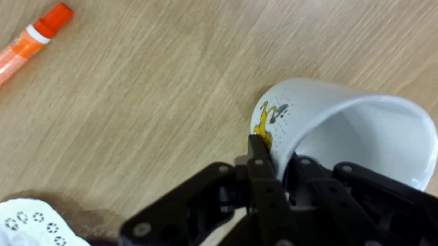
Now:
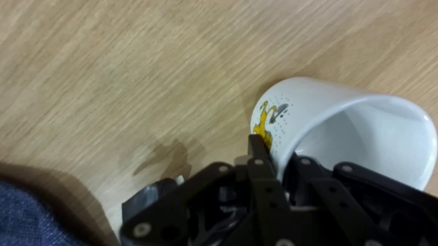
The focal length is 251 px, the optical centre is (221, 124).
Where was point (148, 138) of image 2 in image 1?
hidden
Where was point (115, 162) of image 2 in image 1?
hidden
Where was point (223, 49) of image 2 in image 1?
hidden
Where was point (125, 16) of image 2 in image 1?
[221, 115]
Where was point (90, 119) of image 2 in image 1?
hidden
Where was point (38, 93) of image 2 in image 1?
[163, 181]
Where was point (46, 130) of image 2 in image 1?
hidden
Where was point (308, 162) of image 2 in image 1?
on the gripper
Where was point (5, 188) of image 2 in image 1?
out of view
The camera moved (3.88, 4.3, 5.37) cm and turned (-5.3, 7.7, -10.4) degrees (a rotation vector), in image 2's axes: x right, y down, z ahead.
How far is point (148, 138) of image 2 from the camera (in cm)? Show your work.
Match in image 1: hidden, so can't triangulate
Depth ≈ 20.9 cm
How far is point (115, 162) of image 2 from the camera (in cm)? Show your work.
Match in image 1: hidden, so can't triangulate
Depth ≈ 21.4 cm
